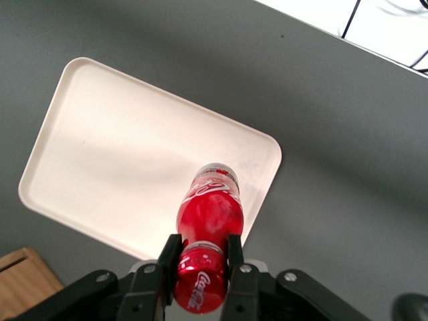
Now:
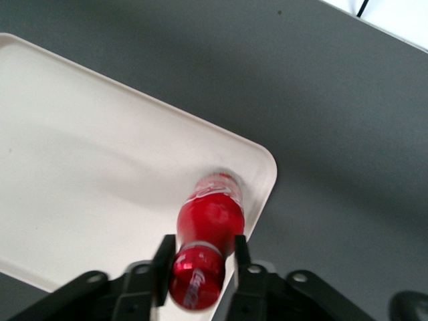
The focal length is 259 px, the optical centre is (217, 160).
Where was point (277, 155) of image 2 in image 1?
[282, 143]
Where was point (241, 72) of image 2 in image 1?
[253, 81]
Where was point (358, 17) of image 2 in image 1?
[343, 38]
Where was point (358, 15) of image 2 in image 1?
[342, 36]
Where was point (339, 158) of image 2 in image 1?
[329, 145]
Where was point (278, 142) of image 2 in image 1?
[282, 134]
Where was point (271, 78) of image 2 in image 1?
[277, 85]
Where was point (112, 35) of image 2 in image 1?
[158, 56]
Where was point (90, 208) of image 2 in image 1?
[142, 184]
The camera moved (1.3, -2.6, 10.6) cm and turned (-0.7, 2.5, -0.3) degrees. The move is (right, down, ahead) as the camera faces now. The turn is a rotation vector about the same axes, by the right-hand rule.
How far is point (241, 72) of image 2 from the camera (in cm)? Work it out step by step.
Match in image 1: (253, 81)
Lens distortion: small
Corrected for the turn = (253, 81) rotated by (0.7, -2.5, 0.3) degrees = (242, 78)
Parallax in y = 78 - 72 = 6 px, too small to triangulate
Estimated depth ≈ 31.3 cm
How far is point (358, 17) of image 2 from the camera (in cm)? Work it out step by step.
Match in image 1: (343, 38)
Lens distortion: small
Corrected for the turn = (343, 38) rotated by (0.7, -2.5, 0.3) degrees = (331, 37)
Parallax in x = 331 - 358 = -27 px
Pixels from centre = 331 - 217 = 114 px
Depth = (focal length · move right - pixels from centre · move ahead) / parallax = (259 · 1.3 - 114 · 10.6) / (-27) = (336.7 - 1208.4) / (-27) = -871.7 / (-27) = 32.3 cm
